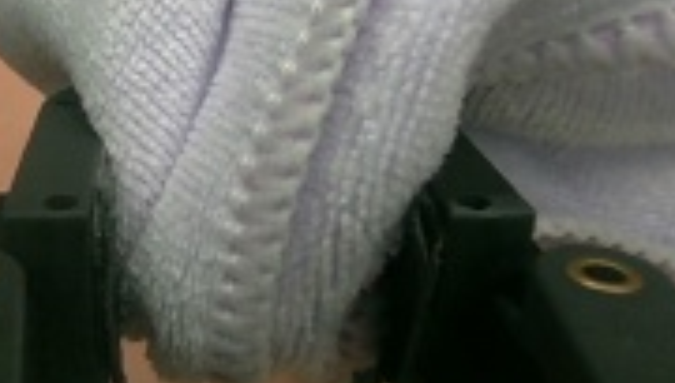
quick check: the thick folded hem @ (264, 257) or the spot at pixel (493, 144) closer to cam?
the thick folded hem @ (264, 257)
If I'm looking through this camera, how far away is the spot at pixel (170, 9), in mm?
approx. 83 mm
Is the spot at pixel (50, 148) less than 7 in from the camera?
yes
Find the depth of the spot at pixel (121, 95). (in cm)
approx. 9 cm
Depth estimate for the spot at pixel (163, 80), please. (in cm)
approx. 8 cm
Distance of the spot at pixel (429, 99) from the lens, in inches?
approx. 3 in
